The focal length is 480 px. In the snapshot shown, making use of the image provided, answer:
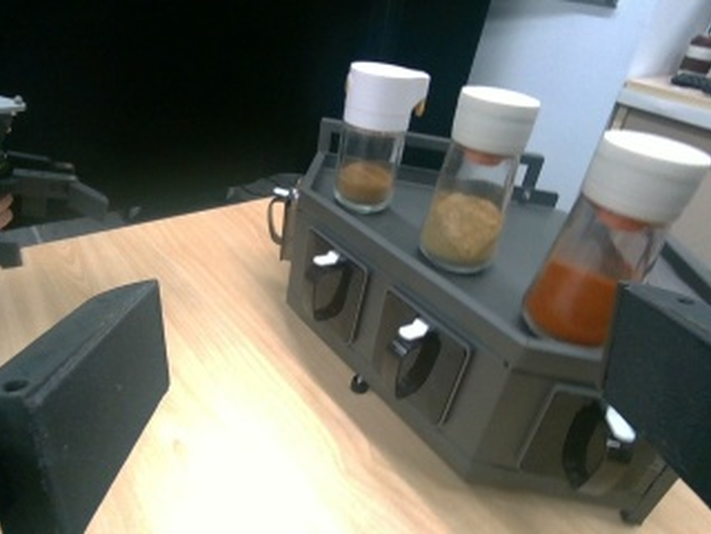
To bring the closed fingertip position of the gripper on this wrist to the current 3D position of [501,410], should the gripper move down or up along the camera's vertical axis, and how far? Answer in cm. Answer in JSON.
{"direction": "down", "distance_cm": 8.9}

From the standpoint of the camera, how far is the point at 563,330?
325 millimetres

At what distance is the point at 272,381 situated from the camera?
45.6 cm

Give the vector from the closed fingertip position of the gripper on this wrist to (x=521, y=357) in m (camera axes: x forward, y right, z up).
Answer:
(0.188, 0.097, -0.049)

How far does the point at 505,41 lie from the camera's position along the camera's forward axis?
1.737 m

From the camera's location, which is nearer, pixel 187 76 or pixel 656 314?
pixel 656 314

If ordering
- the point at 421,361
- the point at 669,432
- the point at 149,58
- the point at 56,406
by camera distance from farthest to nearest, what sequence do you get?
the point at 149,58, the point at 421,361, the point at 669,432, the point at 56,406

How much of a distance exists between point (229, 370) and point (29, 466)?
0.416 metres

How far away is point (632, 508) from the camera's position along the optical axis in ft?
1.222

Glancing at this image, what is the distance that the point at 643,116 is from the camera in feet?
4.912

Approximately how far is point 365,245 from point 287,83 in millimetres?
1428

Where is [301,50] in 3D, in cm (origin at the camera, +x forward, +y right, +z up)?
(162.9, -18.6, 73.3)

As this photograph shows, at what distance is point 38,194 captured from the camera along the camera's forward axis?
0.479 meters

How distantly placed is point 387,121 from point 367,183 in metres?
0.060

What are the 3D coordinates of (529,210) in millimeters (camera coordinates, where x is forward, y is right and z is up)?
(570, 202, 66)

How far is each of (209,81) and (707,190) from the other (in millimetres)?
1550

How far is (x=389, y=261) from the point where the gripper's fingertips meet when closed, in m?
0.278

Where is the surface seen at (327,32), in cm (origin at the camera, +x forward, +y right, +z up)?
(164.1, -9.6, 79.8)

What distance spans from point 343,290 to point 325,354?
0.307 ft

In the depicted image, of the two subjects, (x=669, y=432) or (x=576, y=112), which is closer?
(x=669, y=432)

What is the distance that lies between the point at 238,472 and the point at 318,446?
6.9cm

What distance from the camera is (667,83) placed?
1.465 m

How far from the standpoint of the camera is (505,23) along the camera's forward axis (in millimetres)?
1716

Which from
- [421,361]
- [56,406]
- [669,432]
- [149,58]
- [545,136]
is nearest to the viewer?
[56,406]

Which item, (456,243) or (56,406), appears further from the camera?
(456,243)

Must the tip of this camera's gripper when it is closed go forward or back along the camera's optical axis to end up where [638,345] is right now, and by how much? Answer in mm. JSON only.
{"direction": "back", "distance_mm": 23}

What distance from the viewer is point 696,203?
1496 mm
